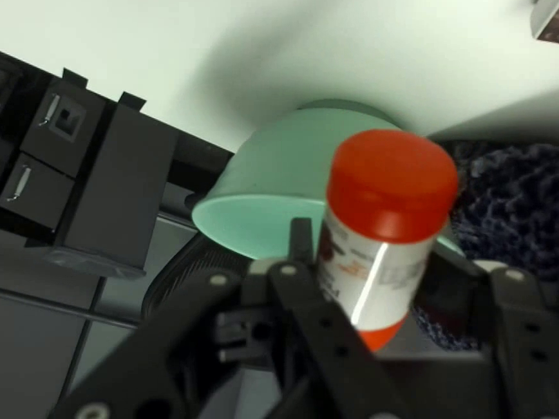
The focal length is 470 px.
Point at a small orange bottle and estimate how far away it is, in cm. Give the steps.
Position in the image: (391, 186)
Edge pixels: (325, 216), (427, 255)
Size in pixels = sqrt((427 - 325)**2 + (255 - 216)**2) = 109 px
Real size ~ 3.1 cm
Depth = focal length * real size / size in pixels = 470 * 3.1 / 109 = 13.4 cm
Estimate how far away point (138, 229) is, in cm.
208.0
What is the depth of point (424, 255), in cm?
13.7
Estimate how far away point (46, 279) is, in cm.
224.8
